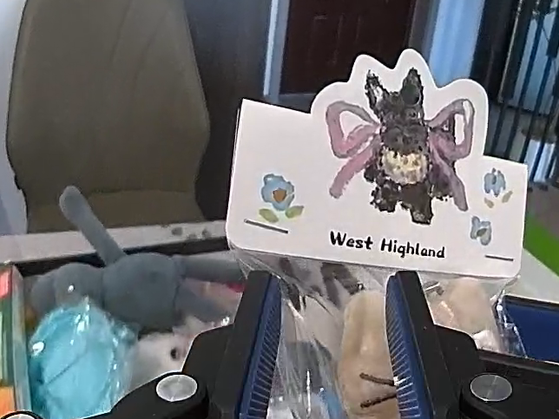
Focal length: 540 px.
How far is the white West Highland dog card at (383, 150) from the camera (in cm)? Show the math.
Real size ≈ 5.9 cm
Opposite edges: (370, 266), (393, 68)
Size in pixels = √((393 - 370)² + (266 - 68)²) = 199 px
Depth = focal length · real size / size in pixels = 540 · 5.9 / 199 = 16.0 cm
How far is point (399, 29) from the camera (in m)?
3.37
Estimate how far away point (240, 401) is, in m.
0.08
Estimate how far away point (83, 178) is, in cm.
111.6
